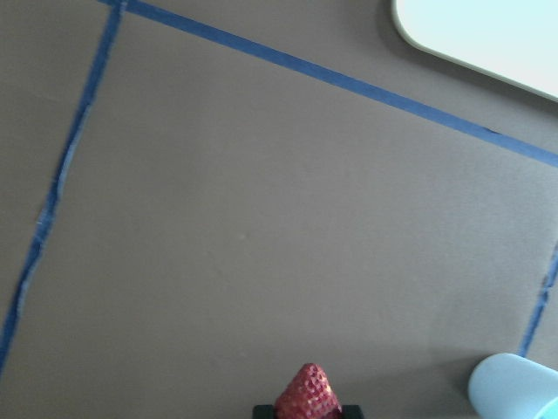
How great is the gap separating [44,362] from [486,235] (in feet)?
1.18

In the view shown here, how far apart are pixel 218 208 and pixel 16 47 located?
0.18 m

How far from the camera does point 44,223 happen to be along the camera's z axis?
0.961 ft

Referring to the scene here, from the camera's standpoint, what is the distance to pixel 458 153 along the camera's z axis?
1.069ft

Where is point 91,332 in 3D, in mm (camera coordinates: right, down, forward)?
(-140, 90, 303)

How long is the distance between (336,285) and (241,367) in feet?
0.33

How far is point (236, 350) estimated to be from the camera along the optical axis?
0.32 meters

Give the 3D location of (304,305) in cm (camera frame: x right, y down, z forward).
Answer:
(2.0, 7.4, 32.1)

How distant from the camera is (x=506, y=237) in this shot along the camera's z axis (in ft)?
1.10

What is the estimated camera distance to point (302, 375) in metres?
0.16

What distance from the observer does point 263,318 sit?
1.042ft

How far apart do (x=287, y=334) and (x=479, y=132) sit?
0.735ft

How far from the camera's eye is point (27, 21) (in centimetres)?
28.2

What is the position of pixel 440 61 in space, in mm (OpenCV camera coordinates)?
(127, -118, 318)

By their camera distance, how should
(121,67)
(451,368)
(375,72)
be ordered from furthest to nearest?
(451,368) > (375,72) > (121,67)

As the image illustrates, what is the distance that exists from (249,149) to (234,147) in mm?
11

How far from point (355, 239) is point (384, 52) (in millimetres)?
146

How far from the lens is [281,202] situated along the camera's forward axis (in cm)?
31.3

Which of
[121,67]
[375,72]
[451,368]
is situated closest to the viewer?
[121,67]

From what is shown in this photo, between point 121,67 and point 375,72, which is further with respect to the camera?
point 375,72

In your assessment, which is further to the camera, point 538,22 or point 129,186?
point 538,22

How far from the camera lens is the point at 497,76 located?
0.32 meters
